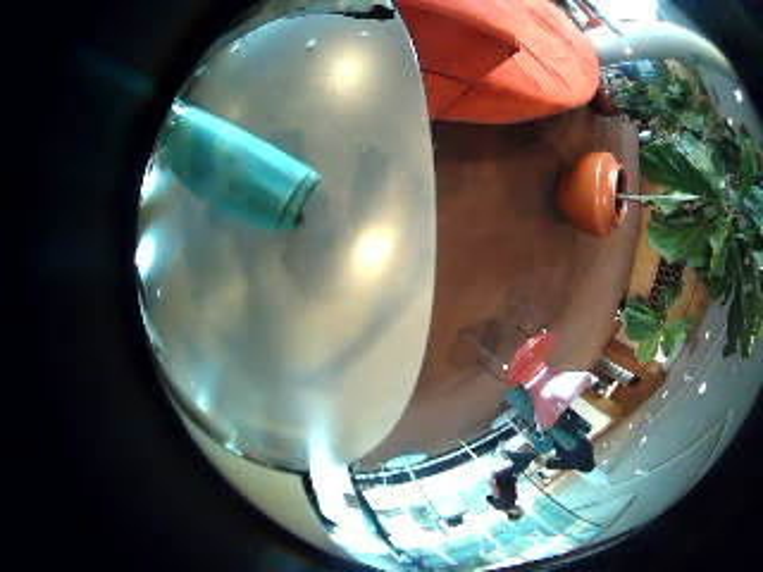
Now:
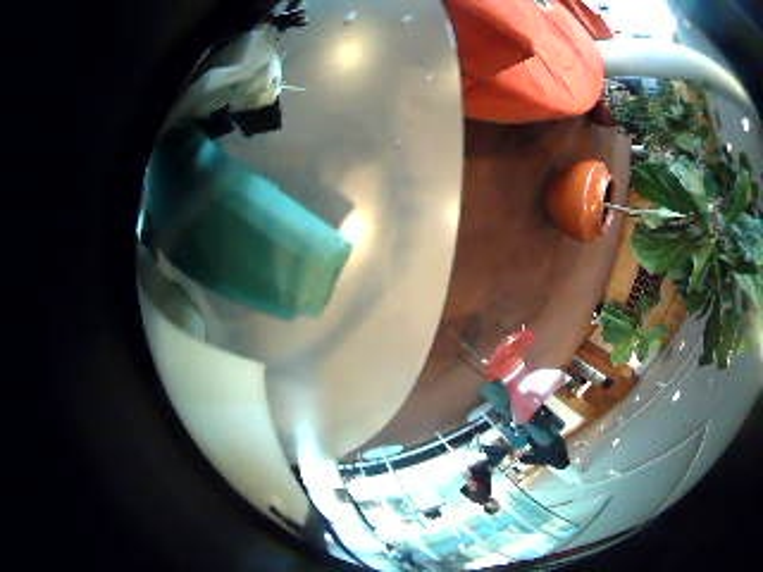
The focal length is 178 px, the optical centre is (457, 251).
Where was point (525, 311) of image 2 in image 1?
[546, 312]
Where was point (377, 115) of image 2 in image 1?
[344, 131]
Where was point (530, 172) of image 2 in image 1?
[537, 171]
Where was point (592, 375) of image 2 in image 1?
[619, 374]
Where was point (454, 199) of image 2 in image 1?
[431, 201]
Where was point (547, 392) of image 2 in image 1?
[571, 395]
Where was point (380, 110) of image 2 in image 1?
[346, 126]
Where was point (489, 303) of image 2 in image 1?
[508, 308]
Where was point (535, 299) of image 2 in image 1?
[555, 300]
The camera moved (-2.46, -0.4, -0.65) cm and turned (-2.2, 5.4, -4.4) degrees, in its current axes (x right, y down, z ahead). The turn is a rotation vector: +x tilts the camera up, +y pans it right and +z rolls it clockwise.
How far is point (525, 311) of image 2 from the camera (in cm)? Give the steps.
Same point in image 1: (546, 312)
Lens distortion: too large to triangulate
Depth by eye ≈ 183.4 cm
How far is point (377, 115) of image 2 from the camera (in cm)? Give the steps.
Same point in image 1: (344, 131)
Lens distortion: too large to triangulate
Depth by eye ≈ 8.0 cm
